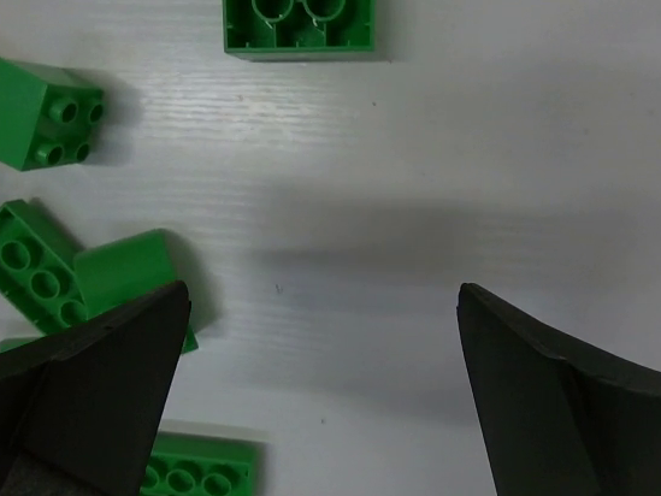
Comparing the point at (72,448) with the point at (347,483), the nearer to the camera is the point at (72,448).
When the point at (234,382) and the point at (409,34) are compared by distance to the camera, the closer is the point at (409,34).
Relative to the camera, the point at (378,394) sits at a depth of 20 cm.
Along the camera's viewing axis, the point at (322,220) is 18 cm out.
The camera sees the point at (318,30) at a depth of 16 cm.
